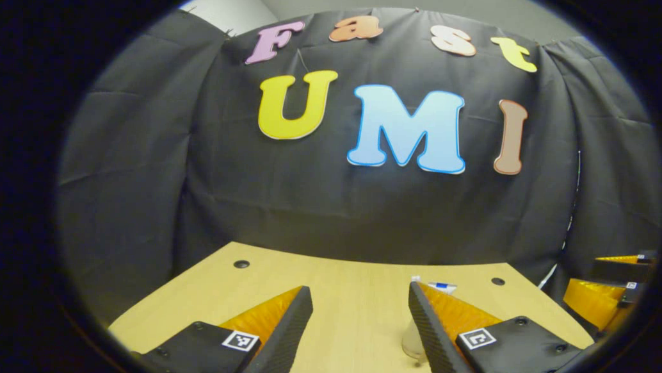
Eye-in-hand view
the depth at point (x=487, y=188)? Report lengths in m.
about 0.525 m
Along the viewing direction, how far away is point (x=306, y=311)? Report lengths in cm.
about 12.1 cm
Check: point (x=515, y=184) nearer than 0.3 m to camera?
no
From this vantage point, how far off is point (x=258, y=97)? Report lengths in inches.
about 24.4 in
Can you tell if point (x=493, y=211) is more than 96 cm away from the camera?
no
